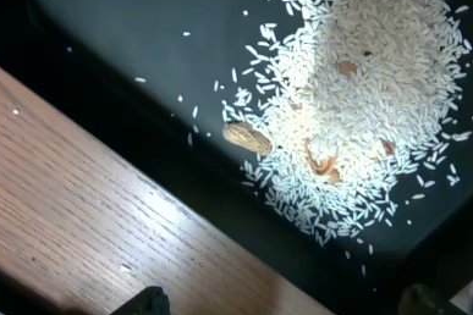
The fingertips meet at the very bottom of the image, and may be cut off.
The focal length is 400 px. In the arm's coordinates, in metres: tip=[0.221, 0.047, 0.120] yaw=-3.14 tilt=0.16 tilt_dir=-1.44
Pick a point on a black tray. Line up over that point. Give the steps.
Black tray: pixel (111, 3)
Going straight down, the gripper lands at: (285, 159)
Offset right in the image ≈ -0.089 m
Offset up in the image ≈ 0.079 m
Image right, in the arm's axes = (cos(yaw), sin(yaw)) = (cos(-3.14), sin(-3.14)) = (-1.000, -0.002)
Image up, in the arm's axes = (-sin(yaw), cos(yaw)) = (0.002, -1.000)
Move = offset right × image right + offset up × image up = -0.089 × (-1.000, -0.002) + 0.079 × (0.002, -1.000) = (0.089, -0.079) m
Target = tip + move = (0.221, 0.047) + (0.089, -0.079) = (0.310, -0.032) m
Length of the move = √(0.089² + (-0.079)²) = 0.119 m
Lined up to begin with (within 0.02 m)? 0.119 ≥ 0.02, so no
